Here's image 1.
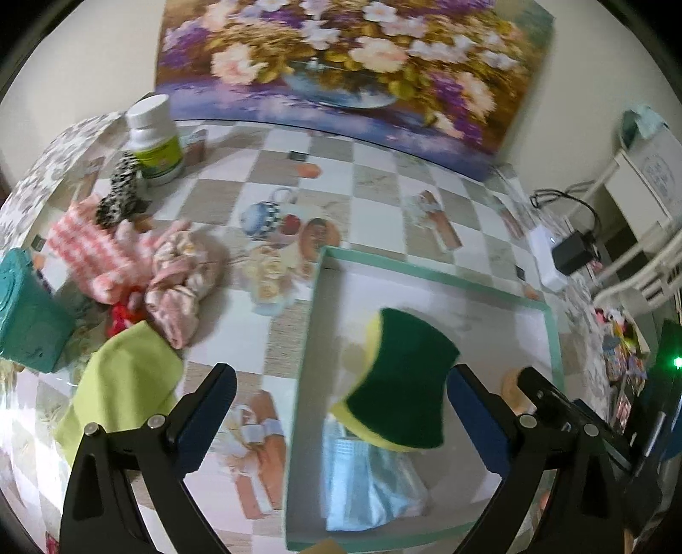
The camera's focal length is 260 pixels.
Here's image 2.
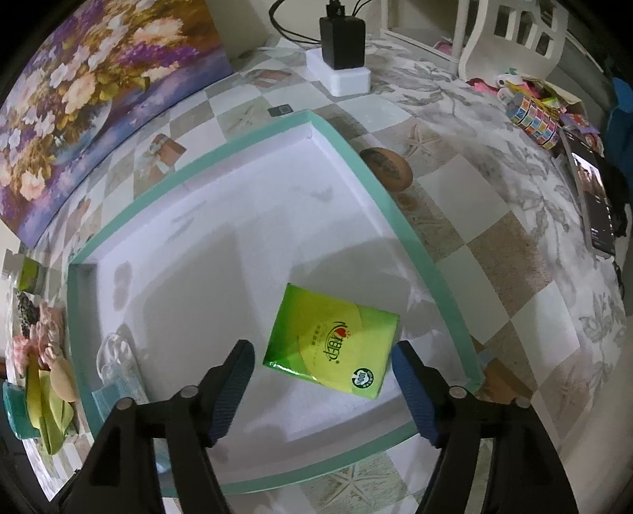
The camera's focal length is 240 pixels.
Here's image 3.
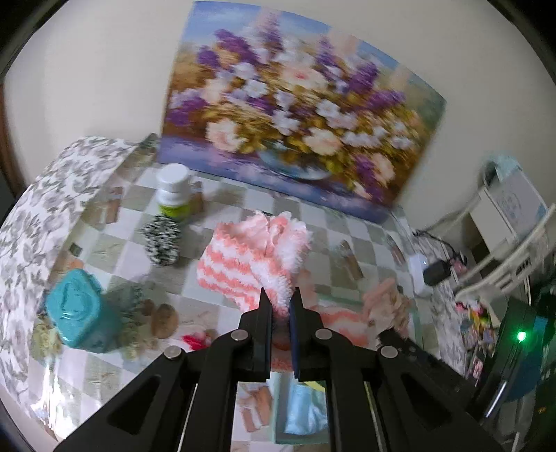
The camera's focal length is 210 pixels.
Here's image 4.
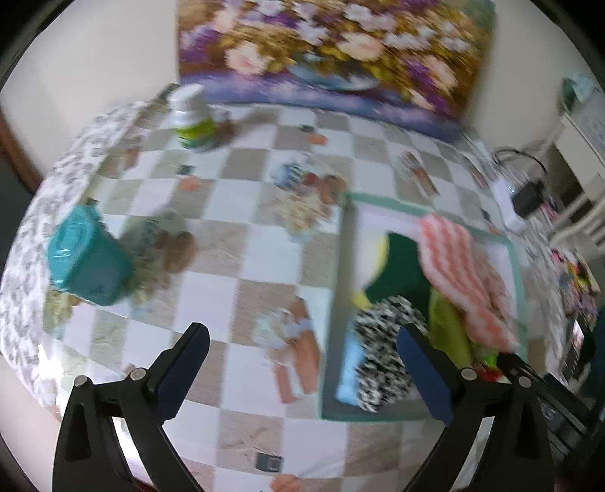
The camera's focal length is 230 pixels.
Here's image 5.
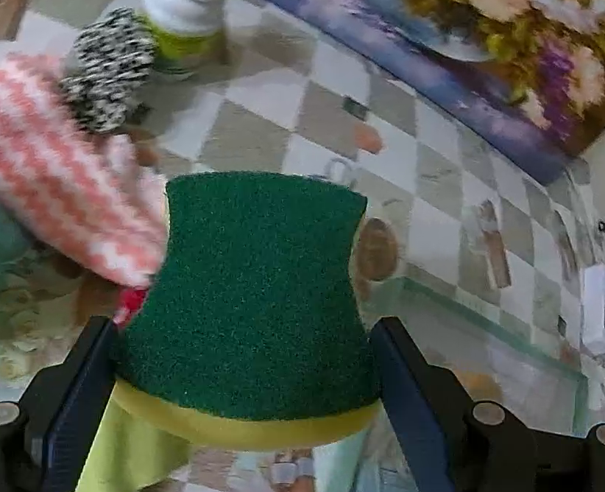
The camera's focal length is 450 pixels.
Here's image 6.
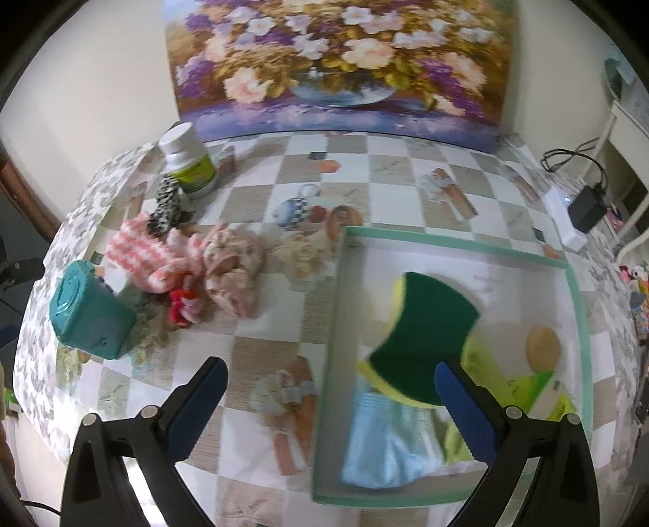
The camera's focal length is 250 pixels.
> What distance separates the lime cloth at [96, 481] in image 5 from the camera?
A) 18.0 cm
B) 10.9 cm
A)
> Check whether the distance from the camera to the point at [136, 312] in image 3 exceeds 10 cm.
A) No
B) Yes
B)
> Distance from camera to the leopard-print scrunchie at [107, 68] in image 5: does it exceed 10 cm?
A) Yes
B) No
A)
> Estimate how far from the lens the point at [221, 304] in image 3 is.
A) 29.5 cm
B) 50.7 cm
A)
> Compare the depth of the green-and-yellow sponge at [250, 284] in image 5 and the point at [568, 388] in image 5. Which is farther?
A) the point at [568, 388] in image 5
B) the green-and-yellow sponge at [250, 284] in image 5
A)
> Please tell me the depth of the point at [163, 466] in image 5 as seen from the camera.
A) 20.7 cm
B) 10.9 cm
A)
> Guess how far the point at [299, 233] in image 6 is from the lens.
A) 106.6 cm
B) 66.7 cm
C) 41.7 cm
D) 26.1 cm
D)
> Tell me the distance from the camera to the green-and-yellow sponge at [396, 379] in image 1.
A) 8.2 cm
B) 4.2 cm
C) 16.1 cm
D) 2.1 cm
C)
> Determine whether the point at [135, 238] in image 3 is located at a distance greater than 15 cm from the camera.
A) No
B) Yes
B)
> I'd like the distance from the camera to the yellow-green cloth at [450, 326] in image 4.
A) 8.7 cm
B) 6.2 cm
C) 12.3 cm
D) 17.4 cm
D)
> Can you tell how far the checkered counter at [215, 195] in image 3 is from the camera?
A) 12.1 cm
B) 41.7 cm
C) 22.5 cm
B)
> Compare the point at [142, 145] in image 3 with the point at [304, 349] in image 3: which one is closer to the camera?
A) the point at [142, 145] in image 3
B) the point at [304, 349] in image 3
B)
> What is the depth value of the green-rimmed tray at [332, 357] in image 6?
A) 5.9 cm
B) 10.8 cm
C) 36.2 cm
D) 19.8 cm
D)
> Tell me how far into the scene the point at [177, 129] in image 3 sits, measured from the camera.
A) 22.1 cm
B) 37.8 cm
B)
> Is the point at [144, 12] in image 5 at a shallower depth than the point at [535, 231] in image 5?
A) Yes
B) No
A)
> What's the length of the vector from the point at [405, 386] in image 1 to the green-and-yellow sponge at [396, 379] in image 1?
0.8 cm
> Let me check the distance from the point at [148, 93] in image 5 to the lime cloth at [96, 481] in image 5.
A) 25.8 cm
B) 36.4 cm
A)
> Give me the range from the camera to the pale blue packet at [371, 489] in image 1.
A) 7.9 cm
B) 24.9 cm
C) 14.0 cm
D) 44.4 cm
C)
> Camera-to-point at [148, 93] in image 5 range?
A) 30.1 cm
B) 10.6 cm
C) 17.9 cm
A)
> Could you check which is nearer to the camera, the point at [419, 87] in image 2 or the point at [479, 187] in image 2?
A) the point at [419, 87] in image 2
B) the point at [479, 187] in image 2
B)
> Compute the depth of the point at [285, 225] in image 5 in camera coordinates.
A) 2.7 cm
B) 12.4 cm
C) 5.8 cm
B)
